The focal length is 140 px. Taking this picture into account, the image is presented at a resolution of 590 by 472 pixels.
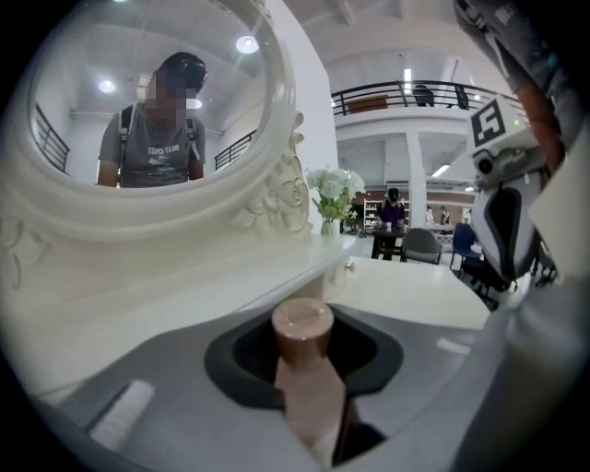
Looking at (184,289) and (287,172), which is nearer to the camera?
(184,289)

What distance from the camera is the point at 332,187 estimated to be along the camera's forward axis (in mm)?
323

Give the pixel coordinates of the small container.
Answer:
(309, 388)

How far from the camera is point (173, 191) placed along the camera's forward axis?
11.7cm

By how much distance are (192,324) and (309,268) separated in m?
0.122

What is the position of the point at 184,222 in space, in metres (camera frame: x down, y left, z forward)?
(-0.016, 0.127, 0.130)

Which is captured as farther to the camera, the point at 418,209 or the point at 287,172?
the point at 418,209

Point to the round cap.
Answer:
[301,323]

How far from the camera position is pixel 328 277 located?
228 millimetres

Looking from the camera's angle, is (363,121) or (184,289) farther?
(363,121)

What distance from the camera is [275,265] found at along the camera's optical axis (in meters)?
0.170

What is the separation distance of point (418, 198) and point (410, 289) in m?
2.499

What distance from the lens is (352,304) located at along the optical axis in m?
0.221

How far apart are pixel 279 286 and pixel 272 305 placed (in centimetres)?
1.9

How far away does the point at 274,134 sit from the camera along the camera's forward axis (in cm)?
25.0

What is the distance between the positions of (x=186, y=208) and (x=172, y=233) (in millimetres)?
32

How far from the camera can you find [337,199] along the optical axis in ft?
1.149

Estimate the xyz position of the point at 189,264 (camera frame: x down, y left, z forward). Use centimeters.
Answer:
(3.5, 13.8, 14.8)

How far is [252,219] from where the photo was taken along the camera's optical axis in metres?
0.230
